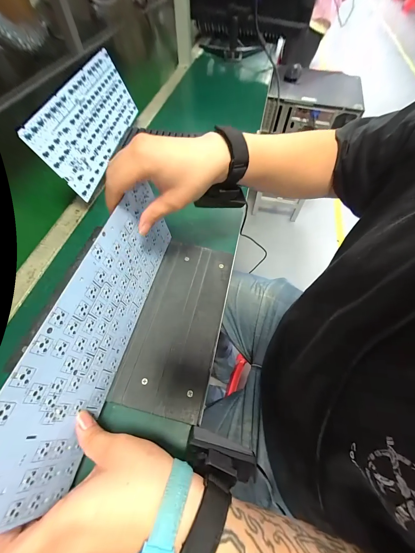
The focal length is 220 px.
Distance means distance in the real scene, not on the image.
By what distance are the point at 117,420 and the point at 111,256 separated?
0.193m

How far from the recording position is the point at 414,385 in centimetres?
14.9

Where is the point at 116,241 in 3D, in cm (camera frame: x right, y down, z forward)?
(-10.3, -4.0, 25.3)

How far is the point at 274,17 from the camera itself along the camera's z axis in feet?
2.389

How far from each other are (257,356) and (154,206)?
0.371 m

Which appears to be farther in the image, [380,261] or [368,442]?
[380,261]

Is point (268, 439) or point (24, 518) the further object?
point (268, 439)

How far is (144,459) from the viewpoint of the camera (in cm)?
19.1

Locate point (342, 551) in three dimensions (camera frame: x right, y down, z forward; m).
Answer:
(0.117, 0.237, 0.192)

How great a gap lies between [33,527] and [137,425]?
0.379 feet

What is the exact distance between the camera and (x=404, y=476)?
143 millimetres

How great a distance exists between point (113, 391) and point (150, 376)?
0.045 meters

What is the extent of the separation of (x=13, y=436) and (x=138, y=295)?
7.00 inches

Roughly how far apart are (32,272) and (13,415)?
27.0cm

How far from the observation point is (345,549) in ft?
0.637

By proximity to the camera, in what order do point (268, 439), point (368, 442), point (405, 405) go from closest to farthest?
point (405, 405)
point (368, 442)
point (268, 439)

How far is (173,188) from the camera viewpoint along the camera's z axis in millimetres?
239

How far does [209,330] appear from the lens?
31.0 cm

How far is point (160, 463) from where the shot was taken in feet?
0.629

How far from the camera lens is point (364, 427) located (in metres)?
0.176

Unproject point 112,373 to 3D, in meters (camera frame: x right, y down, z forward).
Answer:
(-0.114, 0.117, 0.268)

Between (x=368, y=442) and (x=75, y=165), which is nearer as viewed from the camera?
(x=368, y=442)

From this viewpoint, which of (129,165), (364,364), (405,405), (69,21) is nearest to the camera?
(405,405)
